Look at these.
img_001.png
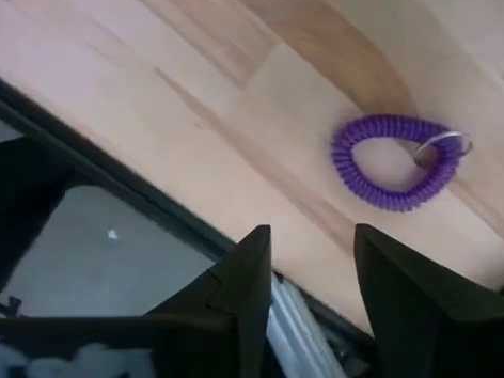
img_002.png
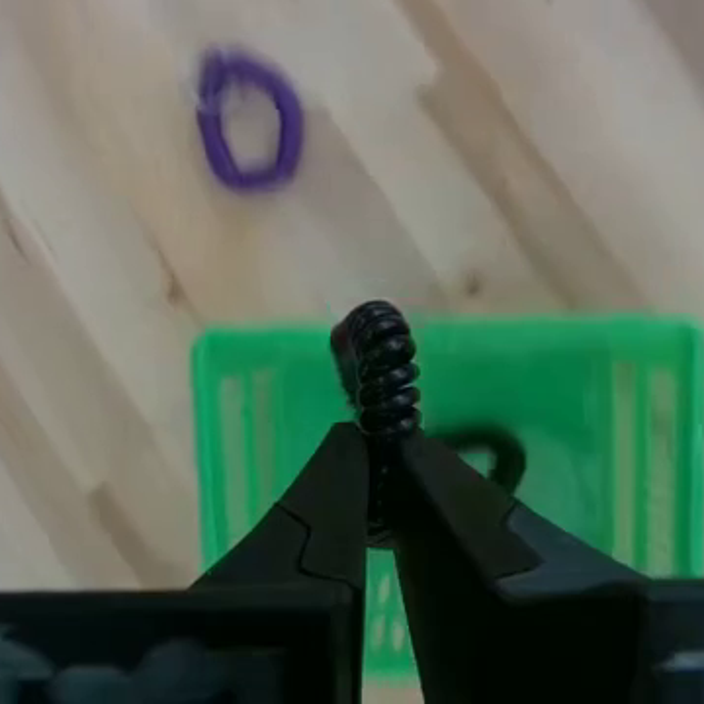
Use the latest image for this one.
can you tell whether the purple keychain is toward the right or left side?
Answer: Left.
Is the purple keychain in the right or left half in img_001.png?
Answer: Right.
